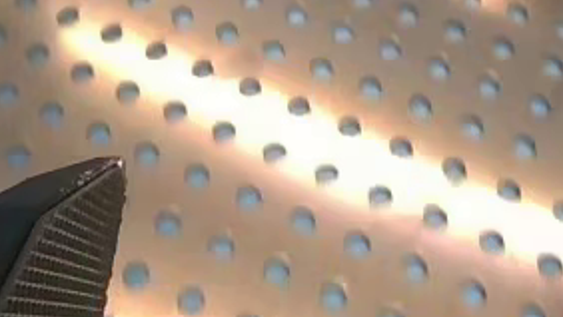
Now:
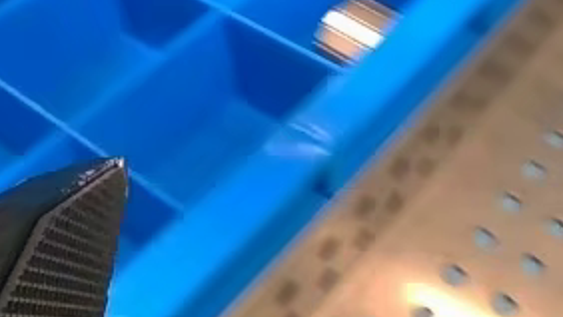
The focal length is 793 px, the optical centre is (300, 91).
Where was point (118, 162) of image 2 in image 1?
on the gripper
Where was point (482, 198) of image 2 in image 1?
out of view
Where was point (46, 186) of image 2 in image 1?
on the gripper
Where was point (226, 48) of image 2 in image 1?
out of view
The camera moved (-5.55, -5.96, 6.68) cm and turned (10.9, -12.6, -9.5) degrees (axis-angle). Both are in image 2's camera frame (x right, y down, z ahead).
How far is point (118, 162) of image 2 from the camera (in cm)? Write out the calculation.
In image 1: it moves with the camera, so can't triangulate
Depth by eye ≈ 10.1 cm
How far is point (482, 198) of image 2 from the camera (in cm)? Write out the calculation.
In image 1: out of view, so can't triangulate
Depth by eye ≈ 23.5 cm
